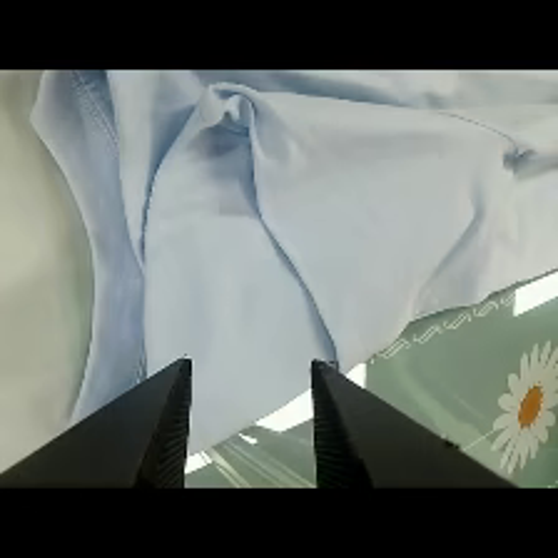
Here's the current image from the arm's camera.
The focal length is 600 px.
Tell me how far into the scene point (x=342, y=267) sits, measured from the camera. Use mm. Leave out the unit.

336

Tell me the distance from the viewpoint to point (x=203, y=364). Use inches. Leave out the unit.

11.4

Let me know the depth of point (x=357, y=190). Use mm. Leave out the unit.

330

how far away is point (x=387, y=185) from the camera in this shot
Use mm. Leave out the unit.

344

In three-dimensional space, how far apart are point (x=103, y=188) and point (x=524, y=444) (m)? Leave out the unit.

0.450

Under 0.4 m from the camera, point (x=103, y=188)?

Yes.

